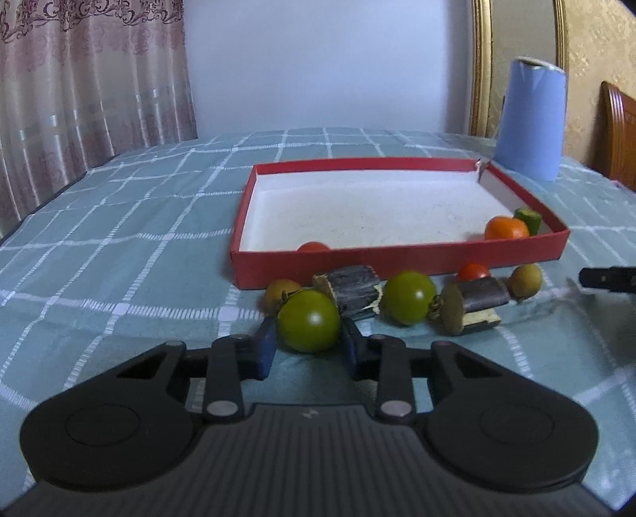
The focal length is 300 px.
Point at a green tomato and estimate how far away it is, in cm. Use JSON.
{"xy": [308, 320], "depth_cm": 14.8}
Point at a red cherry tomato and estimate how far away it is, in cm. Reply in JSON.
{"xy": [471, 271], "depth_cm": 18.6}
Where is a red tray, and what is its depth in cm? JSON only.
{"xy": [367, 198], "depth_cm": 32.3}
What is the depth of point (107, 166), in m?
0.55
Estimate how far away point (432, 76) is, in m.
0.90
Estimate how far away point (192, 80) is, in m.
1.11
